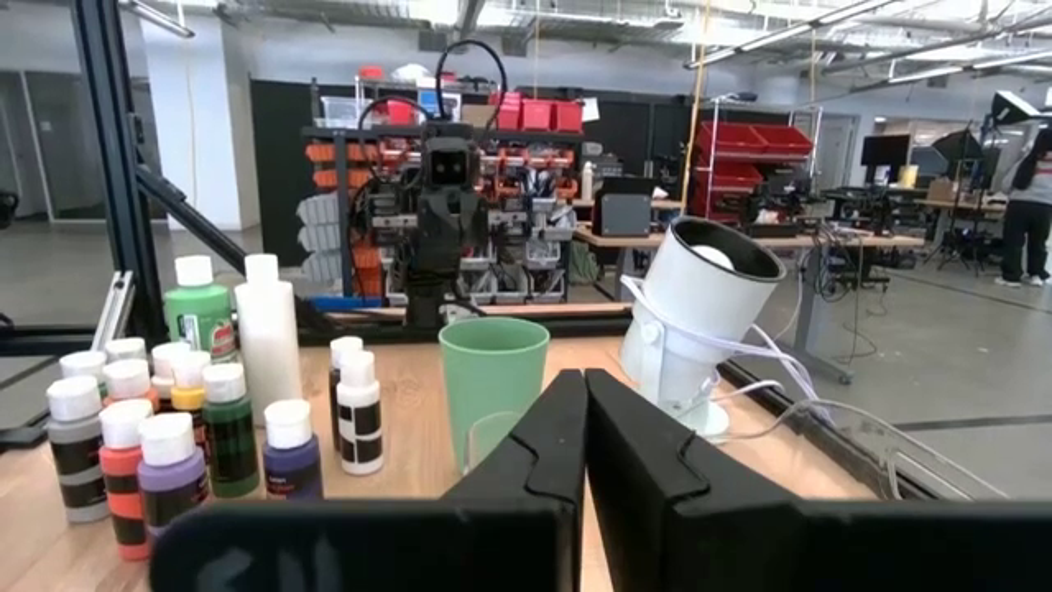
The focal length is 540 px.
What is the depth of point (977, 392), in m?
2.537
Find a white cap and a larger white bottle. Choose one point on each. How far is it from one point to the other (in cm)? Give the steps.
White cap: pixel (74, 403), depth ≈ 35.7 cm
Larger white bottle: pixel (265, 298), depth ≈ 48.2 cm
Offset across the image ≈ 9.8 cm
Depth offset = 48.2 − 35.7 = 12.5 cm
Distance = √(offset across the image² + depth offset²) = √(9.8² + 12.5²) = 15.9 cm
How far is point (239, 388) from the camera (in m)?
0.397
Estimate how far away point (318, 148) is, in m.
2.447
